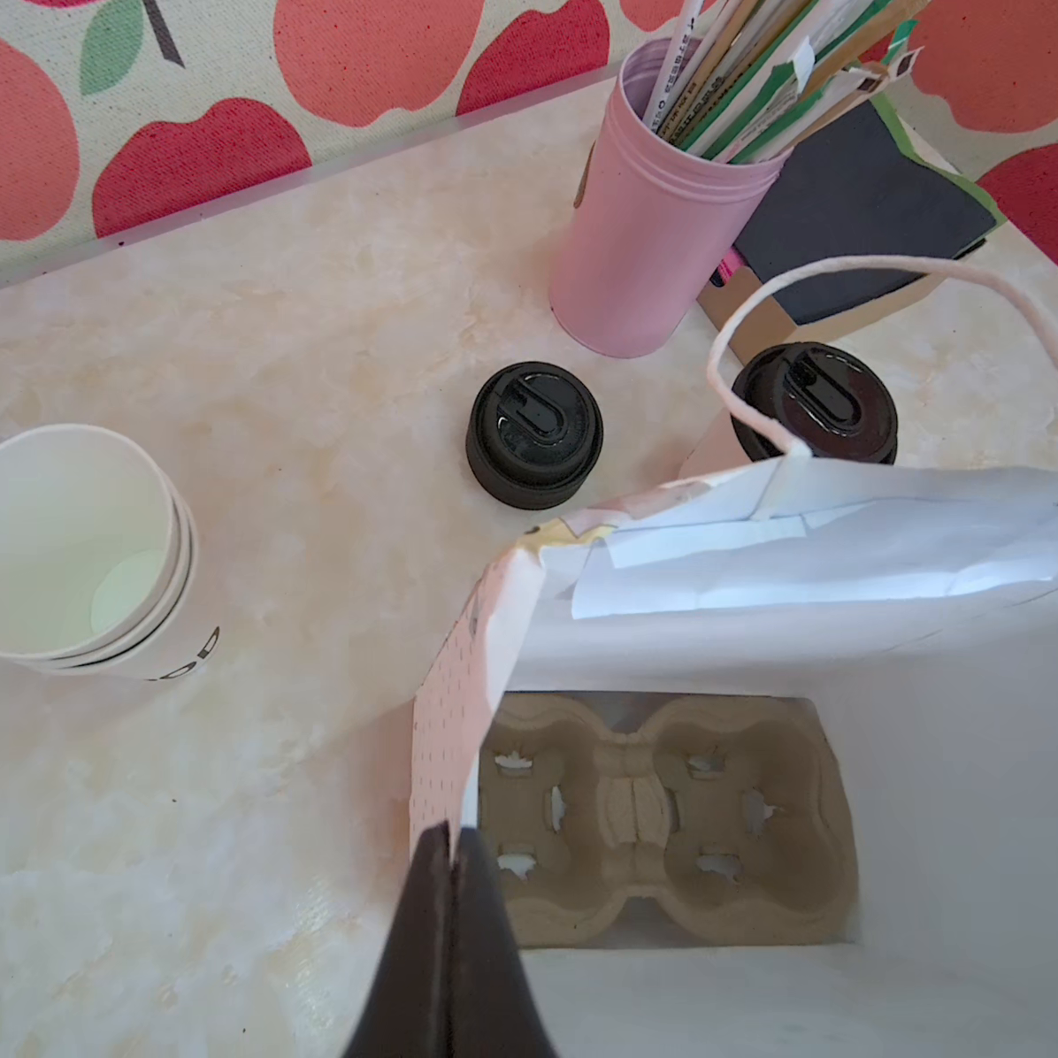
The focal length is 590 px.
Width-wise, the loose black lid near (535, 433) comes in at 8.8 cm.
For the brown pulp cup carrier near (650, 816) versus the loose black lid near (535, 433), the deeper object is the loose black lid.
The vector from the brown pulp cup carrier near (650, 816) to the loose black lid near (535, 433) has a length of 21.3 cm.
